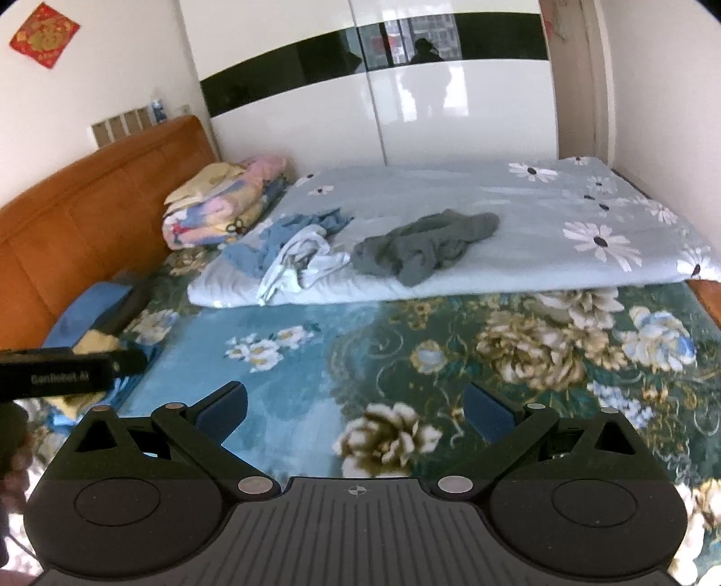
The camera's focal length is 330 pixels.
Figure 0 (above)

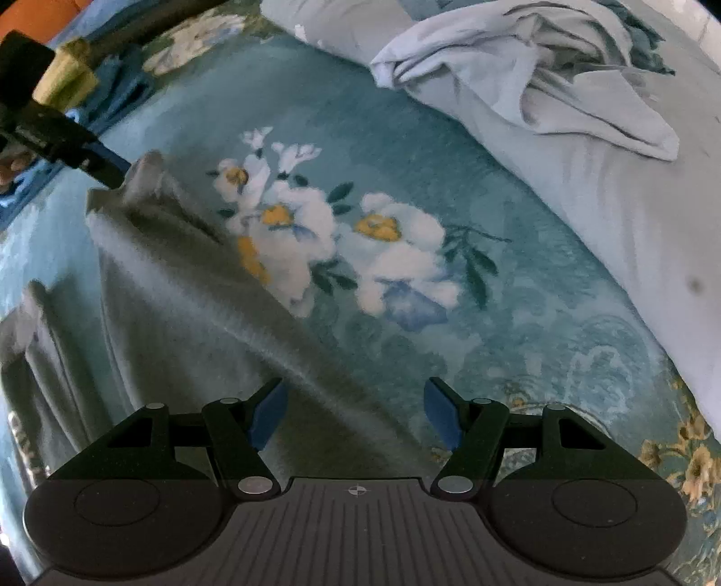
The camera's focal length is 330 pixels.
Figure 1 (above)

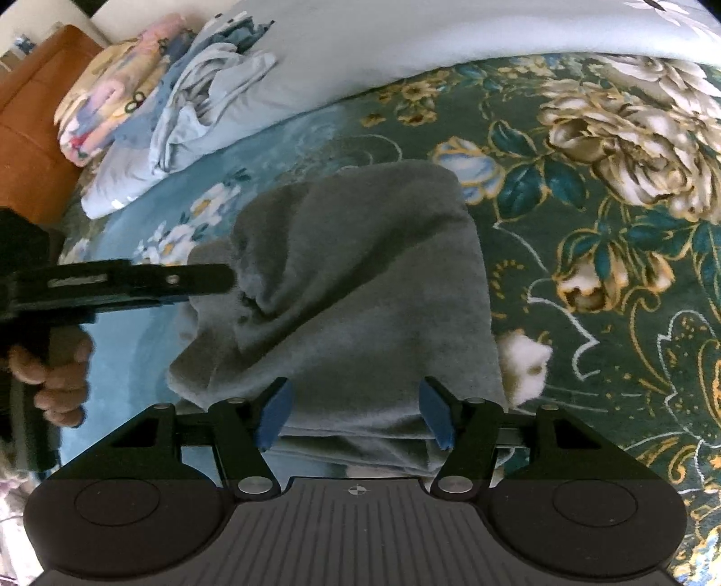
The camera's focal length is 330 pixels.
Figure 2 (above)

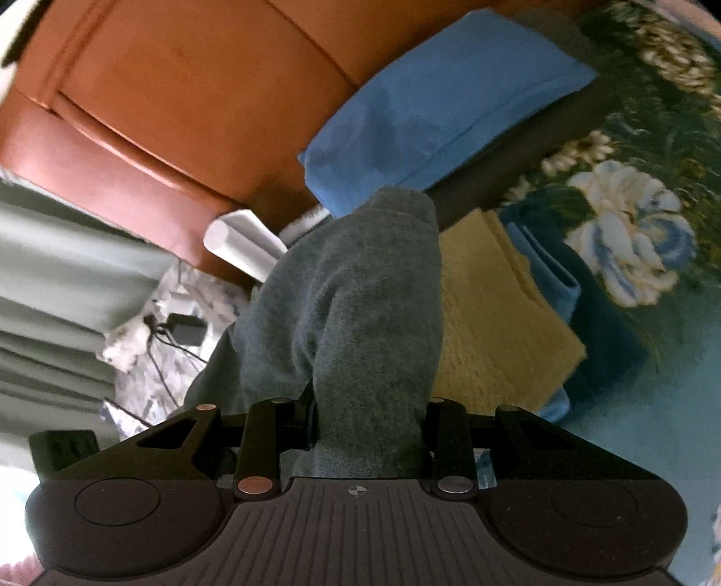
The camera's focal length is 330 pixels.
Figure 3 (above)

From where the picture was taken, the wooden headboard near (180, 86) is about 33.7 cm away.
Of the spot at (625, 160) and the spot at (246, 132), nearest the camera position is the spot at (625, 160).
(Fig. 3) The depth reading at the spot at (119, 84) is 29.5 cm.
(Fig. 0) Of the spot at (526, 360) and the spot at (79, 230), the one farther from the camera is the spot at (79, 230).
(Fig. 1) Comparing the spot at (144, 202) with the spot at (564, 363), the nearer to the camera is the spot at (564, 363).
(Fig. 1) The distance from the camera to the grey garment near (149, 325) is 18.1 cm.
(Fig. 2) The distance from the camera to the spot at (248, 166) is 40.1 cm.
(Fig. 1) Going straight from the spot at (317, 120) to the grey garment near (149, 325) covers 21.8 cm.
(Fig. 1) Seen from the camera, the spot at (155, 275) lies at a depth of 17.4 cm.
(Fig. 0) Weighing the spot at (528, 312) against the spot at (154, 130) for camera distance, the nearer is the spot at (528, 312).
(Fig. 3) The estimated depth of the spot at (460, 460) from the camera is 6.5 cm.
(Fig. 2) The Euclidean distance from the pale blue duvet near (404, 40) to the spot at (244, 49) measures 39.6 cm.
